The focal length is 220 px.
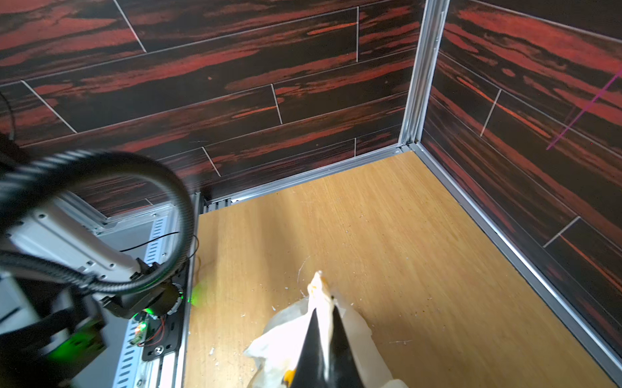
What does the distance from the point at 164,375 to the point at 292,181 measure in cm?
52.3

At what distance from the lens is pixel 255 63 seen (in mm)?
522

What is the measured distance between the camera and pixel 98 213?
69.8 centimetres

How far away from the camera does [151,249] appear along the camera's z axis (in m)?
0.627

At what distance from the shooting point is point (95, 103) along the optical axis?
0.504m

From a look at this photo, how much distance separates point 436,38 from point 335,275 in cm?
59.9

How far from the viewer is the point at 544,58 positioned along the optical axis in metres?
0.341

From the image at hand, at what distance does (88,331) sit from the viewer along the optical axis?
16.8 cm

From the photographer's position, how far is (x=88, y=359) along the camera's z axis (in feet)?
0.560

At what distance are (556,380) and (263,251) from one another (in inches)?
23.02

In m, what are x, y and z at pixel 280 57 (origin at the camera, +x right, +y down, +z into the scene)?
(-0.070, -0.300, 0.527)

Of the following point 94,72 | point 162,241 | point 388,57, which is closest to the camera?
point 94,72

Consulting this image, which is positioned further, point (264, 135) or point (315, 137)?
point (315, 137)

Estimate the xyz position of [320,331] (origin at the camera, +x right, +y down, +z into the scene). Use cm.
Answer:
(0.3, 4.5, 7.9)

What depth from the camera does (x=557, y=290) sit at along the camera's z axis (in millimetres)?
426

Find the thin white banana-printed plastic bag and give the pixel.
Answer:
[278, 342]

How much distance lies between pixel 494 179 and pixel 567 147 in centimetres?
16.4

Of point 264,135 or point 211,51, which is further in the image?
point 264,135
